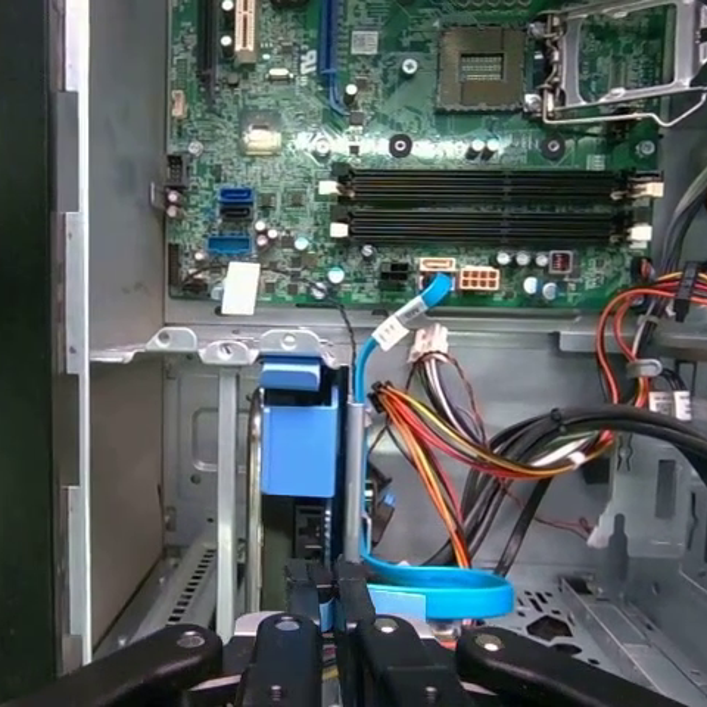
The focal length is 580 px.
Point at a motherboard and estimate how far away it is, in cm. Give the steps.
Location: (364, 148)
Edges: (168, 152), (657, 156)
Apparent size = sqrt((657 - 168)^2 + (156 - 152)^2) = 489 px
True size: about 24.5 cm
Depth = focal length * true size / apparent size = 580 * 24.5 / 489 = 29.1 cm
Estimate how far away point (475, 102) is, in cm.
29.1
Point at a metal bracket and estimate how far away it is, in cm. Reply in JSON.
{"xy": [561, 95], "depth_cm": 28.4}
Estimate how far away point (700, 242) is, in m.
0.297
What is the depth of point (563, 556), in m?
0.320
